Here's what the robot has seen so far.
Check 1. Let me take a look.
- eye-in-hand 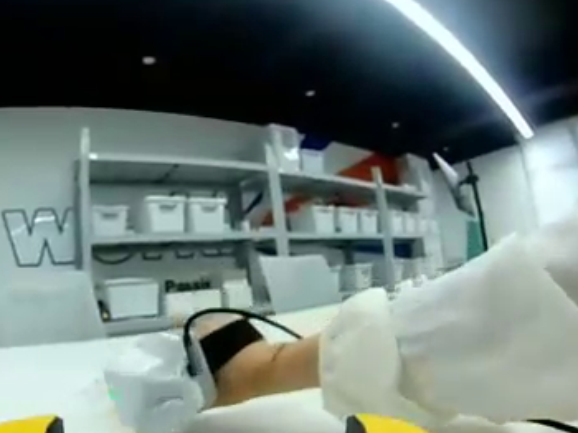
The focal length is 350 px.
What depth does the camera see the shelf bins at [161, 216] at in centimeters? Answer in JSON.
{"answer_cm": 224}
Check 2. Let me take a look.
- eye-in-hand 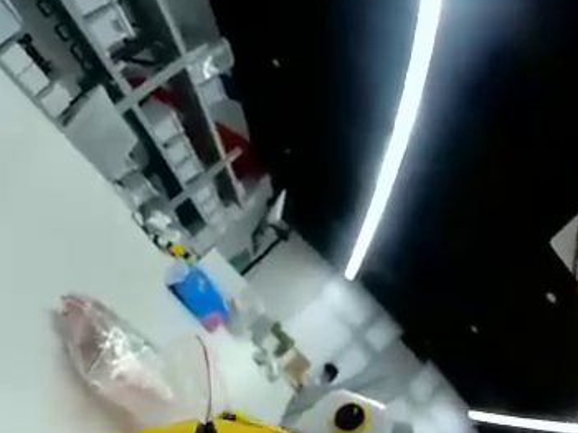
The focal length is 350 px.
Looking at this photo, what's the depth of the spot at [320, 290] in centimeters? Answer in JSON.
{"answer_cm": 553}
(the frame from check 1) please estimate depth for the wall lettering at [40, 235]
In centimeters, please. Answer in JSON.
{"answer_cm": 225}
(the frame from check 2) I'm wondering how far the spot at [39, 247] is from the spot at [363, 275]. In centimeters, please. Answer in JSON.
{"answer_cm": 538}
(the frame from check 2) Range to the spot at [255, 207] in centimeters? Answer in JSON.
{"answer_cm": 547}
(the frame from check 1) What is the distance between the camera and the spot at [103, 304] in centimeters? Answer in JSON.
{"answer_cm": 223}
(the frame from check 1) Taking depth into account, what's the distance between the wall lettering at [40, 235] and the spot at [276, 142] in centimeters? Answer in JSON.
{"answer_cm": 217}
